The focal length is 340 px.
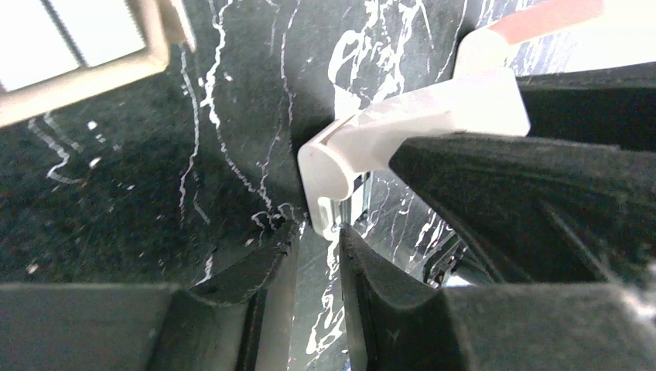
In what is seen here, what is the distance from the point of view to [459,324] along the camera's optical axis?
0.031 m

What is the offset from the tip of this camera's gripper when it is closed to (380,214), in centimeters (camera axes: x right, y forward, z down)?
(4.1, 6.8, -0.1)

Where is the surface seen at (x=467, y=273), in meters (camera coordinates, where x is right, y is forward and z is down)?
(0.187, 0.427, 0.109)

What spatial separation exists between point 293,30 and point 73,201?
0.078m

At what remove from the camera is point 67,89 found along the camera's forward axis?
6.3 cm

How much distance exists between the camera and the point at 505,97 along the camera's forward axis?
0.076 meters

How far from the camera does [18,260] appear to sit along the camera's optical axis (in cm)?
7.6

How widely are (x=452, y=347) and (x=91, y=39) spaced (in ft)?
0.258

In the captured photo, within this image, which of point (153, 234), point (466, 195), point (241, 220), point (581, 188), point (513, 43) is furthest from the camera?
point (513, 43)

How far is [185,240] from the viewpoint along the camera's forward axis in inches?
4.32

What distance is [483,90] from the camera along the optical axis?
7.7cm

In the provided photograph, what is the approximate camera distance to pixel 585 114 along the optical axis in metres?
0.081

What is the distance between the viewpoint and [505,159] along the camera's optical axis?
6.9cm

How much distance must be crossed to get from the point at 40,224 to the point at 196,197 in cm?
3.9

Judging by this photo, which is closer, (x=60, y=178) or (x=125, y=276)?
(x=60, y=178)

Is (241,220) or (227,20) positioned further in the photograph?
(241,220)

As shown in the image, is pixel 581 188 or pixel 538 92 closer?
pixel 581 188

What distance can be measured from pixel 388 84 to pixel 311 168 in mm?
64

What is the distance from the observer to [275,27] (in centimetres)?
10.1

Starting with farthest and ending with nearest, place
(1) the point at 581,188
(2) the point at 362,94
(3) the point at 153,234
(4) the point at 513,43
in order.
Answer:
1. (4) the point at 513,43
2. (2) the point at 362,94
3. (3) the point at 153,234
4. (1) the point at 581,188

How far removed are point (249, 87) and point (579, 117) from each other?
0.090 m

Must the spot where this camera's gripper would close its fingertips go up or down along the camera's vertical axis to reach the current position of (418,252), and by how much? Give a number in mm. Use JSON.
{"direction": "down", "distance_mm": 44}

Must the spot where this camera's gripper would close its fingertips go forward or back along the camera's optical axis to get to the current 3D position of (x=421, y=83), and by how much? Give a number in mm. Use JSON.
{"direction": "forward", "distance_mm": 34}

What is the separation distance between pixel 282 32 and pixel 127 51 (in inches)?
1.94

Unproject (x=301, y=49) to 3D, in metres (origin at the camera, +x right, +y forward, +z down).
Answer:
(-0.007, 0.111, -0.047)

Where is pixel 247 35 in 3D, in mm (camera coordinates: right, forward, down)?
(-21, 95, -44)

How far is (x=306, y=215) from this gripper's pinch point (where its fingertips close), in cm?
0.9
